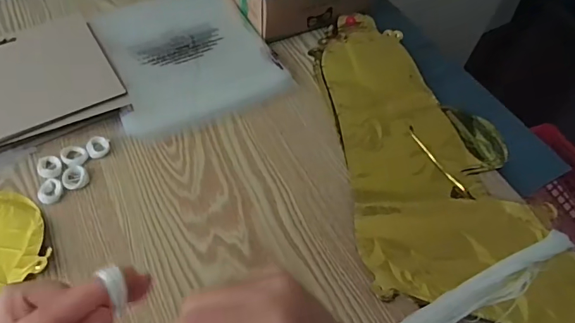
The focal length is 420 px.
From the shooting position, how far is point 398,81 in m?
0.547

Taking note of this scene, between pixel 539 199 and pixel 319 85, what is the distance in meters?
0.685

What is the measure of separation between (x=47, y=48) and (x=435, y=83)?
57.6 centimetres

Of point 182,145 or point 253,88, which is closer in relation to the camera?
point 182,145

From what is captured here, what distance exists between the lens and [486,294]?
406 millimetres

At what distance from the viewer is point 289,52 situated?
1.895 ft

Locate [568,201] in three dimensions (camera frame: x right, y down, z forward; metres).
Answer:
(0.590, 0.084, 0.925)

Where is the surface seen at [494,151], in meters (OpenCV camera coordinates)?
(0.248, -0.013, 0.524)

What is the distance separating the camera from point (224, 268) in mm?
402

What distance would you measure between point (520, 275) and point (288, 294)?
12.71 inches

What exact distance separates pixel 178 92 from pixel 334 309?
1.016 feet

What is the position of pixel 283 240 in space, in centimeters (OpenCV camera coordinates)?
(-0.5, 7.9, 42.5)

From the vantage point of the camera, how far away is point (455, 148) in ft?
1.666

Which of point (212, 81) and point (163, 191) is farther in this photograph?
point (212, 81)

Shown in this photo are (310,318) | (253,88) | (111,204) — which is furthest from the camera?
(253,88)

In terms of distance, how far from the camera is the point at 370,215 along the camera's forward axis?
0.447 metres

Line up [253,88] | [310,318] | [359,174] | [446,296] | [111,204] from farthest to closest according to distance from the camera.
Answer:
[253,88]
[359,174]
[111,204]
[446,296]
[310,318]

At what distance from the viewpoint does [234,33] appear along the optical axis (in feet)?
1.921

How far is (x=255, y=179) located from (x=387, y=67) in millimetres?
238

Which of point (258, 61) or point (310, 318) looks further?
point (258, 61)

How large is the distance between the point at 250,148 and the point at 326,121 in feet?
0.329

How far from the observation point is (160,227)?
1.378ft

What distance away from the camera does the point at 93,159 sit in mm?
456
